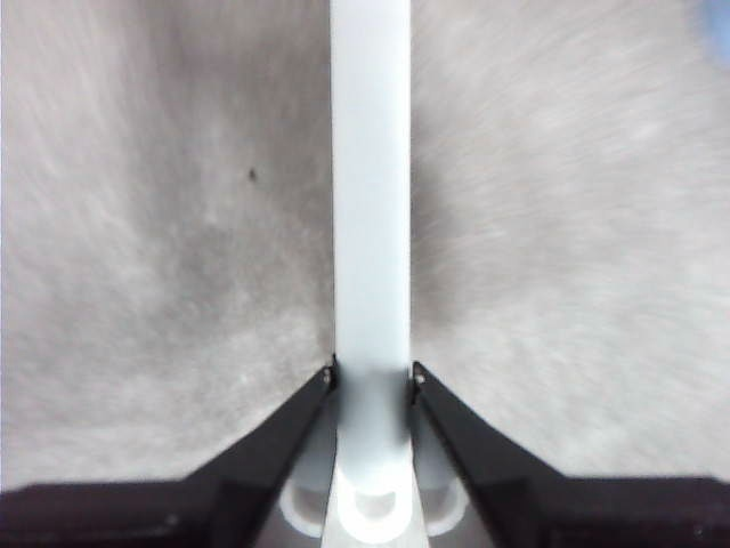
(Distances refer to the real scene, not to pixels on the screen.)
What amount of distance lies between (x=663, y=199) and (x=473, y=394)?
10.7 centimetres

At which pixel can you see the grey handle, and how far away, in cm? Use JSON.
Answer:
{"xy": [371, 206], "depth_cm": 11.7}

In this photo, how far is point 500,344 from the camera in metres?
0.20

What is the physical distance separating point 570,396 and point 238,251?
0.14 meters

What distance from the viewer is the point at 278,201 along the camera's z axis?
0.19 meters

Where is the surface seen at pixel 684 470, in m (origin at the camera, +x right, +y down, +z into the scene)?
(0.120, 0.076, 0.201)

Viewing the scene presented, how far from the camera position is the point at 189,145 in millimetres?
188

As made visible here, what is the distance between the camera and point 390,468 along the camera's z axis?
122 mm

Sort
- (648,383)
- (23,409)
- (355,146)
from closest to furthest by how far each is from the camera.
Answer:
(355,146)
(23,409)
(648,383)

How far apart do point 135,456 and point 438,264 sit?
5.02 inches

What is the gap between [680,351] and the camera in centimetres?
20.3

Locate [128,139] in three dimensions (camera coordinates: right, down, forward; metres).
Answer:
(-0.088, -0.048, 0.186)

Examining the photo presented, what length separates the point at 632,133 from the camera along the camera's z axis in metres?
0.20

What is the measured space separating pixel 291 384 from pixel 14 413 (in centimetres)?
9.5

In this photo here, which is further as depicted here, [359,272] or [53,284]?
[53,284]

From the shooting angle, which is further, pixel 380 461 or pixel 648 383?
pixel 648 383

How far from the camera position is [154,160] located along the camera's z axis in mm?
187

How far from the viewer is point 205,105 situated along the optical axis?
18.9cm
